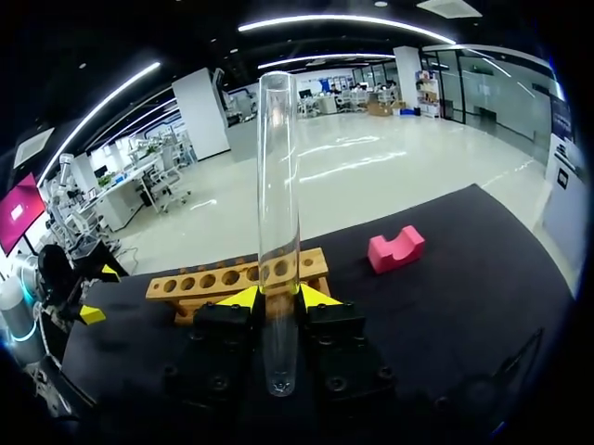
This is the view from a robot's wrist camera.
Give the depth of the pink block seen at <396, 250> relative to the camera.
Around 0.25 m.
How far from the camera would you say the test tube seen at <279, 213> is?
Around 0.09 m.
Compared with the spot at <288, 165>, is the spot at <394, 72> closer to the camera?
No.
What's the z-distance of the spot at <152, 214> from the camera?
Around 2.74 m.
Give the depth of the spot at <333, 125> relative to the camera.
Around 4.44 m.
